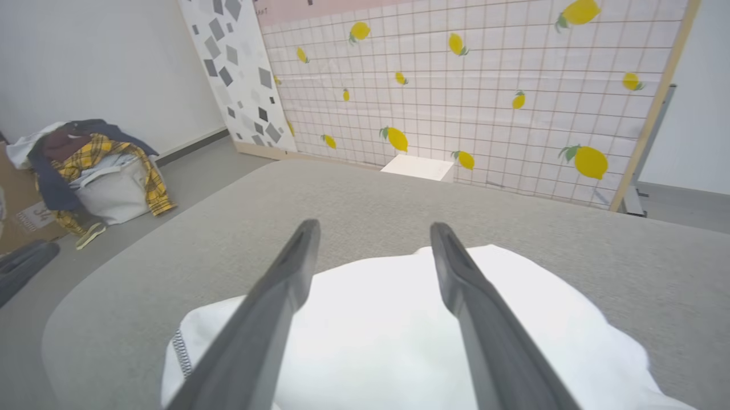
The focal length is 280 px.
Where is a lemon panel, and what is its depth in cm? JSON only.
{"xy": [485, 86], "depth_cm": 78.8}
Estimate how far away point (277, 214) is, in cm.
45.0
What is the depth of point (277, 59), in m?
1.14
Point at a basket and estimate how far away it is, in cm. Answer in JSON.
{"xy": [112, 200], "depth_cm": 119.2}
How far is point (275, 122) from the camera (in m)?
1.36
